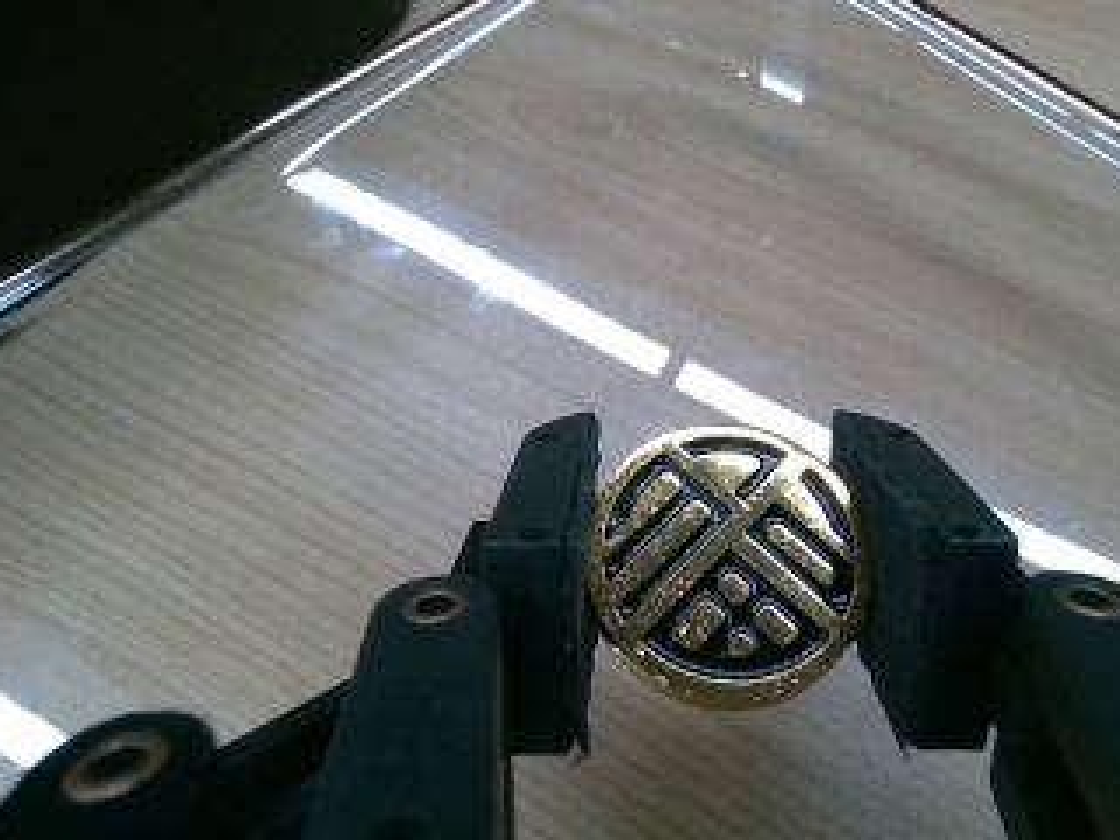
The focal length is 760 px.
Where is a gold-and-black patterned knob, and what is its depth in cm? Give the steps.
Pixel: (726, 568)
Edge pixels: (690, 433), (761, 704)
Apparent span = sqrt((761 - 690)^2 + (704 - 433)^2) = 280 px
Actual span ≈ 3.2 cm
Depth = focal length * actual span / apparent span = 760 * 3.2 / 280 = 8.7 cm
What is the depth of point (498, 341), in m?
0.166
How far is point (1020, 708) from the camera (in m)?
0.069
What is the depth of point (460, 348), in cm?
16.4
